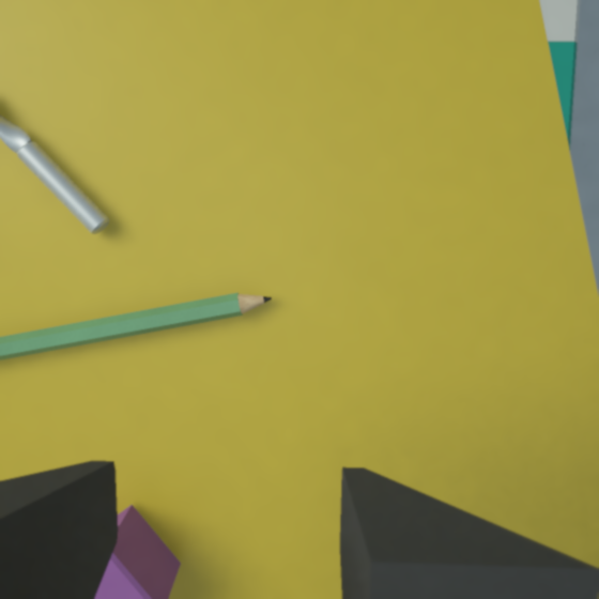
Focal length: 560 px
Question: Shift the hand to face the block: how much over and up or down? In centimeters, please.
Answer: left: 4.2 centimeters, down: 5.9 centimeters

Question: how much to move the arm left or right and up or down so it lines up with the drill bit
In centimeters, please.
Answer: left: 7.0 centimeters, up: 7.2 centimeters

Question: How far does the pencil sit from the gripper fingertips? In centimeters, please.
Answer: 9.6 centimeters

